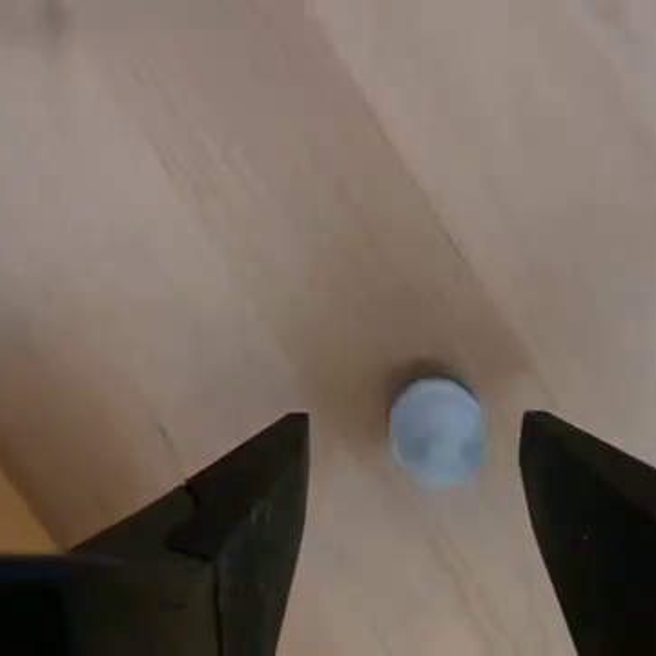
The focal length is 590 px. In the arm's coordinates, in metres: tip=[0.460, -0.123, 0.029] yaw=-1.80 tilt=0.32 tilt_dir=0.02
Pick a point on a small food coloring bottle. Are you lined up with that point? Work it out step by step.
Small food coloring bottle: at (438, 432)
Spot straight below the gripper: (422, 425)
Error right in the image ≈ 0.003 m
Error up in the image ≈ -0.001 m
Image right, in the arm's axes = (cos(yaw), sin(yaw)) = (cos(-1.80), sin(-1.80)) = (-0.227, -0.974)
Image up, in the arm's axes = (-sin(yaw), cos(yaw)) = (0.974, -0.227)
Move = error right × image right + error up × image up = 0.003 × (-0.227, -0.974) + (-0.001) × (0.974, -0.227) = (-0.002, -0.003) m
New position = tip + move = (0.460, -0.123) + (-0.002, -0.003) = (0.458, -0.126) m
Length of the move = √((-0.002)² + (-0.003)²) = 0.004 m
Lined up (within 0.02 m)? 0.004 < 0.02, so yes
